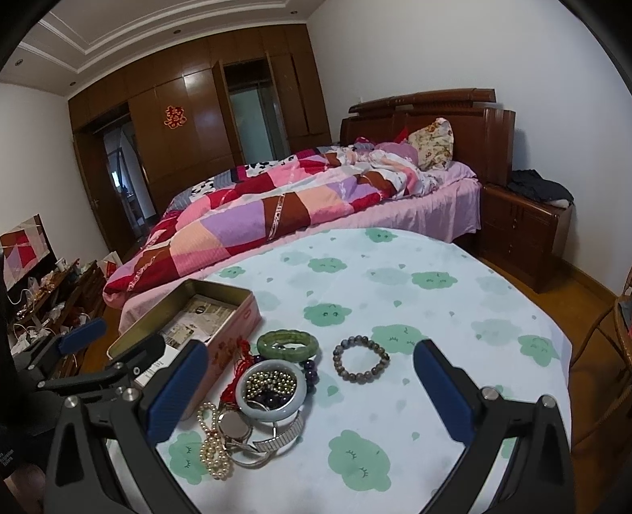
Prompt: I'd like the distance from the camera to point (x=238, y=438). Answer in cm.
Response: about 18.1 cm

Prompt: I'd like the distance from the camera to point (x=142, y=296). Answer in cm.
Response: about 76.3 cm

Prompt: I'd like the distance from the camera to point (x=415, y=265). Answer in cm.
Response: about 38.1 cm

Prompt: I'd like the distance from the camera to point (x=501, y=322). Answer in cm.
Response: about 23.5 cm

Prompt: I'd like the distance from the camera to point (x=302, y=166). Answer in cm.
Response: about 133.3 cm

Prompt: I'd like the distance from the camera to point (x=316, y=85). Answer in cm.
Response: about 298.1 cm

